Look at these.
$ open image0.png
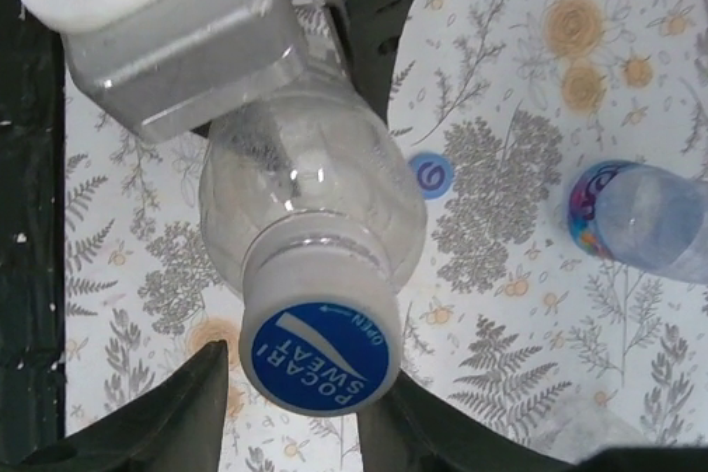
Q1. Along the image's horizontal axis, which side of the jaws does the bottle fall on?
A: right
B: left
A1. A

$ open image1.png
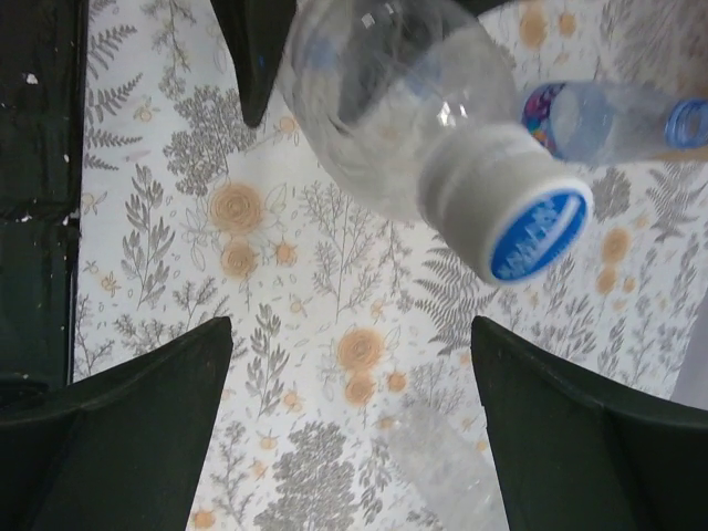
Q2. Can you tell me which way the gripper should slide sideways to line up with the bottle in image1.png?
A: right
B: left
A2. A

